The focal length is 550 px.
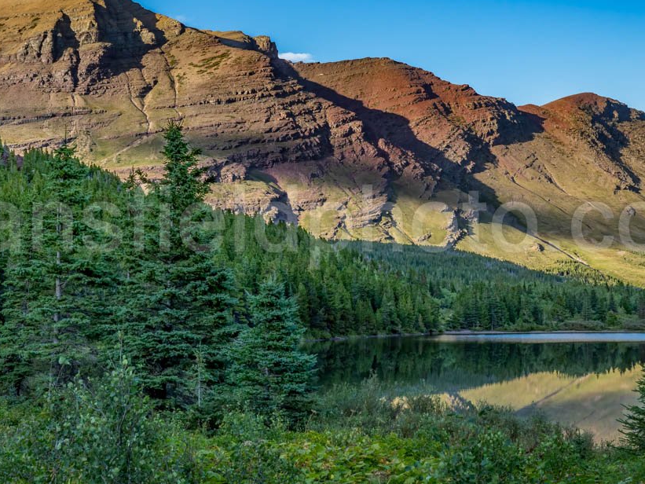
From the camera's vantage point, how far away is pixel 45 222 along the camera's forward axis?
77.0 ft

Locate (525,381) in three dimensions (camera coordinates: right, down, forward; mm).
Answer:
(18030, 12479, 52148)

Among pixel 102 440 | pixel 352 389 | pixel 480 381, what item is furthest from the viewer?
pixel 480 381

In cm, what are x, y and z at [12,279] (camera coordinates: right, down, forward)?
(-1502, 183, 2571)

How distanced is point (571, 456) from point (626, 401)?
1197 inches

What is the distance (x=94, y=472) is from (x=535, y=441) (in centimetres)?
1928

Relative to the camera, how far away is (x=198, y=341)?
22054 mm

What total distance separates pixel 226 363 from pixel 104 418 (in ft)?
57.2

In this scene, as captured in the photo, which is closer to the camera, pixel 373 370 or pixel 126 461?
pixel 126 461

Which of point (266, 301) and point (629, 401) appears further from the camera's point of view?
point (629, 401)

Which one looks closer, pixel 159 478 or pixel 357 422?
pixel 159 478

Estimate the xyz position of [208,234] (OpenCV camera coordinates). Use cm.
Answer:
(-473, -30, 2261)

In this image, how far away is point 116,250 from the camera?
24.2m

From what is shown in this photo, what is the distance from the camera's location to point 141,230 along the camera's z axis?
75.4 ft

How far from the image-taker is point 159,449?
303 inches

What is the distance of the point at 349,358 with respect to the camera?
208ft

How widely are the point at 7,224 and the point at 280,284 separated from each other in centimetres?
6058

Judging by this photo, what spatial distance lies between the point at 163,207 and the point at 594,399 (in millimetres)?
35559

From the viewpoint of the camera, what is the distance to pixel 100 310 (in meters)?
23.2

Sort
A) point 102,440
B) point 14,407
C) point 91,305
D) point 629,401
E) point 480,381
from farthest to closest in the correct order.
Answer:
1. point 480,381
2. point 629,401
3. point 91,305
4. point 14,407
5. point 102,440

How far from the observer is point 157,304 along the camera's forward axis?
22.0 m

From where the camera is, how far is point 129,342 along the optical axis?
20.9 meters

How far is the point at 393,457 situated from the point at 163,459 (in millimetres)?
6930
